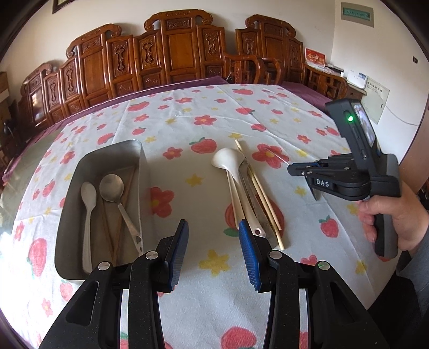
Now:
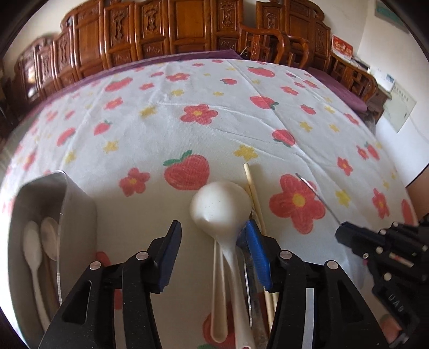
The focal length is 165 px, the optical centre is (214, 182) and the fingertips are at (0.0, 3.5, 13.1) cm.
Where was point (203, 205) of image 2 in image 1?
[218, 157]
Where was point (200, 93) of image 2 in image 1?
[203, 109]
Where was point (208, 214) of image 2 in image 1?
[221, 161]
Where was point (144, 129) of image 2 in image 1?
[171, 129]
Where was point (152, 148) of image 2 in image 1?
[180, 137]
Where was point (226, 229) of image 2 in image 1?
[232, 166]
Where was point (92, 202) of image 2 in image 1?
[147, 164]
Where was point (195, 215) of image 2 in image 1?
[214, 162]
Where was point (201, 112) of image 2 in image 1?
[206, 119]
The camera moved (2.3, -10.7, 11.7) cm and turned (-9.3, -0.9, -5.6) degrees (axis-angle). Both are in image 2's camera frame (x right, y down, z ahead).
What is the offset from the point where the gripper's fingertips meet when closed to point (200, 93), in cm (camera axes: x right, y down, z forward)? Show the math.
In image 1: (203, 109)
Lens distortion: large, but it has little effect on this depth
With the camera's turn undone = (203, 109) rotated by (9.3, 0.9, 5.6) degrees = (214, 74)
Parallax in y = 74 - 93 = -19 px
Pixels from centre = 74 - 182 = -108 px
Depth = (focal length · move down - pixels from centre · move ahead) / parallax = (165 · (-10.7) - (-108) · 11.7) / (-19) = (-1765.5 - (-1263.6)) / (-19) = -501.9 / (-19) = 26.4 cm
Right of the camera ≈ -2.4 cm
Down from the camera ≈ -16.1 cm
From the fingertips = (right, down, depth) - fingertips = (-2.4, -16.1, 26.4) - (0.0, 3.5, 13.1) = (-2.4, -19.6, 13.3) cm
Between the fingers? no
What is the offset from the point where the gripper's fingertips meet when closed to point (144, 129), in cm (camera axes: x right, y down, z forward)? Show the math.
In image 1: (171, 129)
Lens distortion: large, but it has little effect on this depth
With the camera's turn undone = (171, 129) rotated by (9.3, 0.9, 5.6) degrees = (178, 94)
Parallax in y = 94 - 129 = -35 px
Pixels from centre = 94 - 182 = -88 px
Depth = (focal length · move down - pixels from centre · move ahead) / parallax = (165 · (-10.7) - (-88) · 11.7) / (-35) = (-1765.5 - (-1029.6)) / (-35) = -735.9 / (-35) = 21.0 cm
Right of the camera ≈ -10.0 cm
Down from the camera ≈ -7.6 cm
From the fingertips = (right, down, depth) - fingertips = (-10.0, -7.6, 21.0) - (0.0, 3.5, 13.1) = (-10.0, -11.1, 7.9) cm
Between the fingers? no
